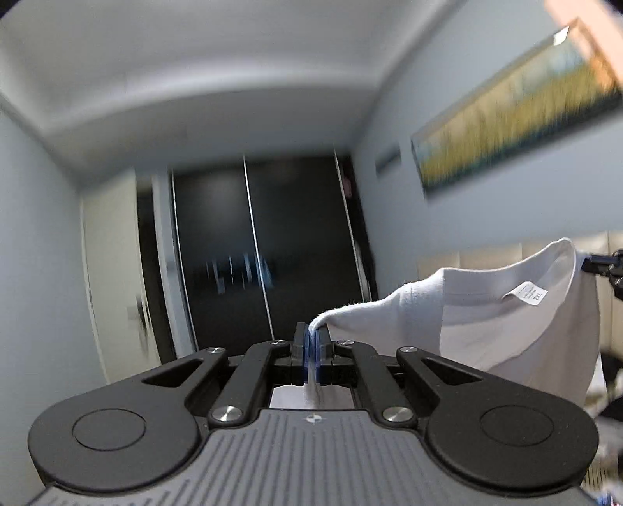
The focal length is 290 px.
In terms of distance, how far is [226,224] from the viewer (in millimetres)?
2127

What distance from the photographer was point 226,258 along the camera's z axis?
2102 mm

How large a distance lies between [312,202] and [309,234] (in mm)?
269

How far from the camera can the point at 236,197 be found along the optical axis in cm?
217.2

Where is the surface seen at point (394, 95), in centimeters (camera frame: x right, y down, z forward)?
(50.6, -109.3, 160.3)

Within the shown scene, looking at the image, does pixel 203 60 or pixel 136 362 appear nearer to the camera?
pixel 203 60

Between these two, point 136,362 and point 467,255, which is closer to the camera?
point 467,255

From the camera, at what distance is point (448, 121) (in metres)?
1.25

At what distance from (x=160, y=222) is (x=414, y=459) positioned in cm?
226.7

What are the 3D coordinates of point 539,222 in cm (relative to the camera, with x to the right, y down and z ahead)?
(90.3, -17.5, 91.1)

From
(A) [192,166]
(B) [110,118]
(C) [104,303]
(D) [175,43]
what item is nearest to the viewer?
(D) [175,43]

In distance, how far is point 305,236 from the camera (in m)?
2.28

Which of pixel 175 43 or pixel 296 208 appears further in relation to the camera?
pixel 296 208

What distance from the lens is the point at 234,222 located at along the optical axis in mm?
2145

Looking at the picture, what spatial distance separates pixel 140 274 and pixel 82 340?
0.66 meters

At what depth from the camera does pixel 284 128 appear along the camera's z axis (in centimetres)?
202.9

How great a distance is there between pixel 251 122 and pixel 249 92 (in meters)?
0.32

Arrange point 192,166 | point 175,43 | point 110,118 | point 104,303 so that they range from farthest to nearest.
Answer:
point 192,166 > point 104,303 > point 110,118 > point 175,43

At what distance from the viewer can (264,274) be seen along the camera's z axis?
216.7 centimetres

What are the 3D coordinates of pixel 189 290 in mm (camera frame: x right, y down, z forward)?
(-929, 179, 2005)

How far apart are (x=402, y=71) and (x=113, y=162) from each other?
2132 millimetres

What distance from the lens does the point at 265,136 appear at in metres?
2.08

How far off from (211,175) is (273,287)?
1.01 metres
